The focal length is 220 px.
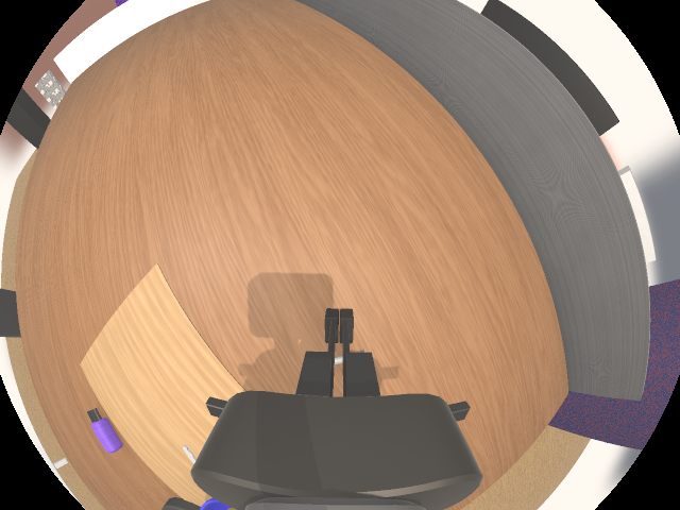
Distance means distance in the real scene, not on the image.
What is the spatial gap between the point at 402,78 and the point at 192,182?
1.136ft

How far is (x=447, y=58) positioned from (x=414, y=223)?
10.97 inches

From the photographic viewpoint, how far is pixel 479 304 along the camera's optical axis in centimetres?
20.8

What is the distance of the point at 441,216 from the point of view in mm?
224

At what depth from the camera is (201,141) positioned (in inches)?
8.13

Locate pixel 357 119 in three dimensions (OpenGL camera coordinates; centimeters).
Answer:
(2.1, 16.6, -23.9)

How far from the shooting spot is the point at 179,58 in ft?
0.799

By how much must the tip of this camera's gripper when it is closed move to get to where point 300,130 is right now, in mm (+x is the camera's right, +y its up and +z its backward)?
(-45, 196, -46)

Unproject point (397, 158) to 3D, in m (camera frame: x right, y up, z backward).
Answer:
(0.066, 0.109, -0.233)

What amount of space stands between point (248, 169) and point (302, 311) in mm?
151

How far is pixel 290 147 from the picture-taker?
218 mm

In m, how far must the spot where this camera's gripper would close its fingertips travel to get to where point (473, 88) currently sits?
0.353

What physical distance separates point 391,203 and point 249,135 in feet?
0.579

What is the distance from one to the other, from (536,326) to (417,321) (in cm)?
20.3

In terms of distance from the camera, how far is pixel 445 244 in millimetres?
217

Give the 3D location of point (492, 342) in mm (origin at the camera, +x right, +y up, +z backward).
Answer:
(174, -100, -201)

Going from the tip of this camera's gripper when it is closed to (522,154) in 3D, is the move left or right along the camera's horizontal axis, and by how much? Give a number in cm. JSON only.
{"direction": "right", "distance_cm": 24.7}

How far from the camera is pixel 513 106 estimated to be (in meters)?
0.182

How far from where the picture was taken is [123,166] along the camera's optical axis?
0.609 feet

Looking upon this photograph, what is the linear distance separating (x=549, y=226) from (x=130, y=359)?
54.0 cm

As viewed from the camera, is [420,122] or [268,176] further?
[420,122]

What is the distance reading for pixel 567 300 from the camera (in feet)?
0.691

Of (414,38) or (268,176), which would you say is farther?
(414,38)
